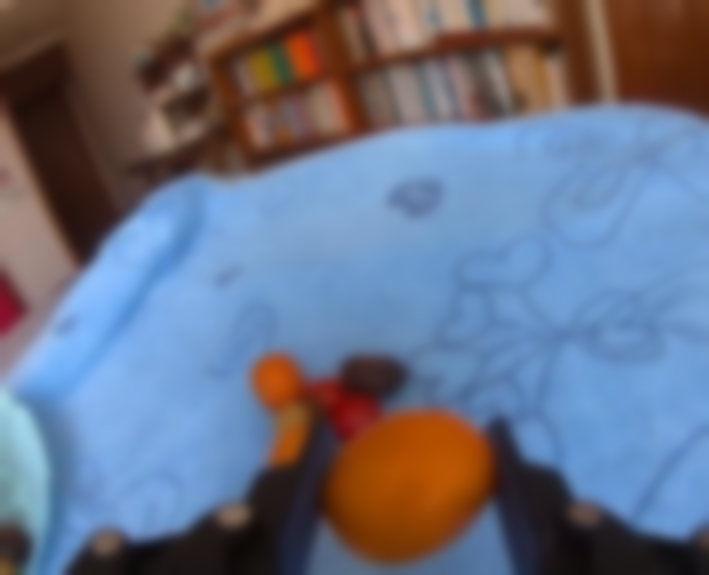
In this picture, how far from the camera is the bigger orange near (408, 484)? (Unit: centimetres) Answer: 8.5 cm.
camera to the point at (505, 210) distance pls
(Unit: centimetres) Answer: 38.0 cm.
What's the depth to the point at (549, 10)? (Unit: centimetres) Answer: 90.9 cm.
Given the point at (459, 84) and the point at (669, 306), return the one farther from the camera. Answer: The point at (459, 84).
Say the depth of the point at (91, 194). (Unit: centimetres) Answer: 491.0 cm.
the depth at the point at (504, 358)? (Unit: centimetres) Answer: 25.3 cm.
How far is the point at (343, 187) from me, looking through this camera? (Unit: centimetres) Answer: 53.2 cm.
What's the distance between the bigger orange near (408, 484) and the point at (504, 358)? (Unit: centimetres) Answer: 18.6 cm.
